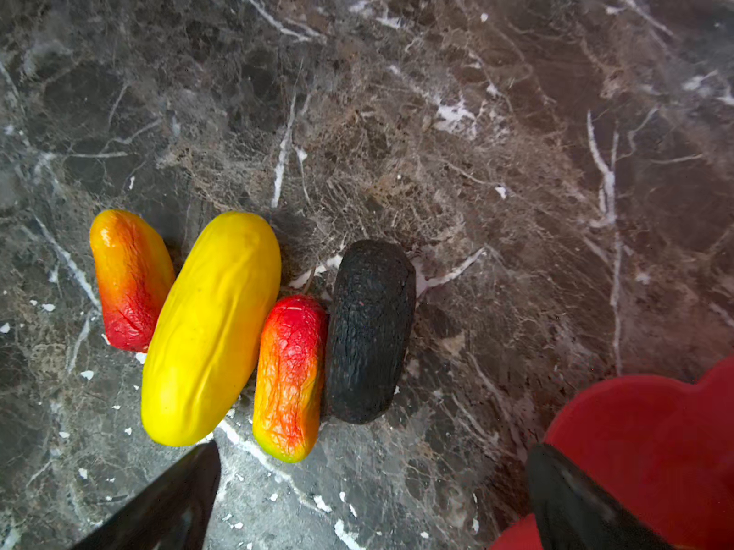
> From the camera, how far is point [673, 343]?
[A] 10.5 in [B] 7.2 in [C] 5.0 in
B
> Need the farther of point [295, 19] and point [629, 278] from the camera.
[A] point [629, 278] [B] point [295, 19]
B
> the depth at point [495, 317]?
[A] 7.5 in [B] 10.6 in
A
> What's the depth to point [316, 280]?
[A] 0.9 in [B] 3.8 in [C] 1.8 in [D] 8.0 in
D
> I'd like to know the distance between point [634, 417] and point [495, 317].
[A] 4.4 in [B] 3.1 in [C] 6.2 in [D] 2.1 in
B
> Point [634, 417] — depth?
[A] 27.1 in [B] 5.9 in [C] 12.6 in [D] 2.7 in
B
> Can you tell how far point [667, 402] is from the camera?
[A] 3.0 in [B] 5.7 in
B
